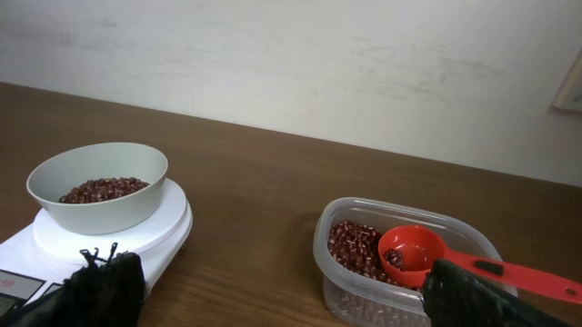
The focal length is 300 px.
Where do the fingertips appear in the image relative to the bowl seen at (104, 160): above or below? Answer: below
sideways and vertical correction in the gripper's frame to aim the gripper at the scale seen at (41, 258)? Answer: left by 22.8 centimetres, down by 12.1 centimetres
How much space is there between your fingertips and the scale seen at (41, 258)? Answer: 29.1 centimetres
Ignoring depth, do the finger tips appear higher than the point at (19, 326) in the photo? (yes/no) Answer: yes
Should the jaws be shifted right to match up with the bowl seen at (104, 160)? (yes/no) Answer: no
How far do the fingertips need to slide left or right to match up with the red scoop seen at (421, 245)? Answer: right by 13.2 centimetres
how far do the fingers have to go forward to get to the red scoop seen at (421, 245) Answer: 16.2 centimetres
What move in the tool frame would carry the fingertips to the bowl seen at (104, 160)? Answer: left by 21.6 centimetres, down by 6.8 centimetres, forward by 23.7 centimetres
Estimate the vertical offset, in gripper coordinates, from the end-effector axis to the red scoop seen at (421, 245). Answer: down by 12.6 centimetres
